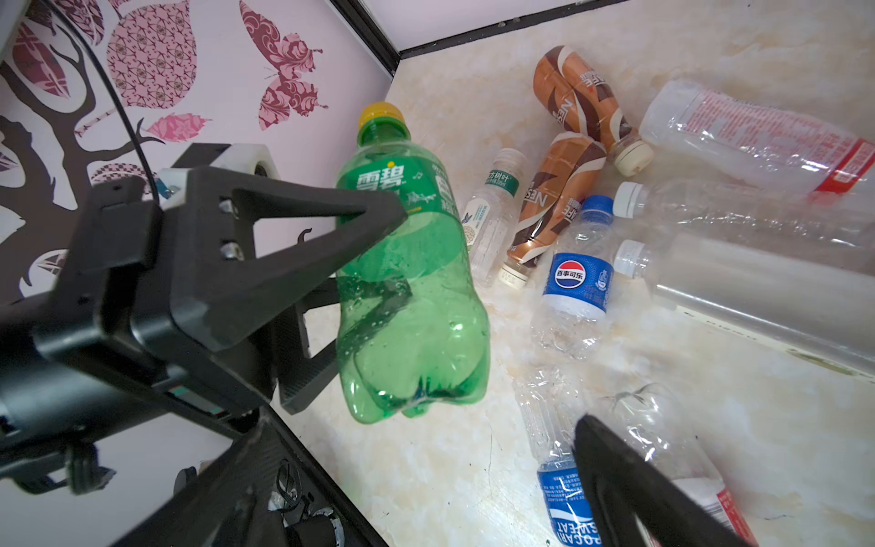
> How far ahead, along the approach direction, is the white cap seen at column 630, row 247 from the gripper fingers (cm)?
19.0
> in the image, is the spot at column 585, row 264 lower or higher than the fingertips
higher
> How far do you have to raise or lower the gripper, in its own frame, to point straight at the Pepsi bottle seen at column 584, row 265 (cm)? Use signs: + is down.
4.4
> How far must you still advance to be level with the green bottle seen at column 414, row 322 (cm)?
3.0
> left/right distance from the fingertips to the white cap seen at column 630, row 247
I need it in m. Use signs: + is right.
0.190
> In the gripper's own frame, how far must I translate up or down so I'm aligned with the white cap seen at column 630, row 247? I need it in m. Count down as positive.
0.029
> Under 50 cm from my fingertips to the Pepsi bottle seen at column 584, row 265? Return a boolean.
true
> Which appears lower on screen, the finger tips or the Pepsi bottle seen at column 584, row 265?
the finger tips
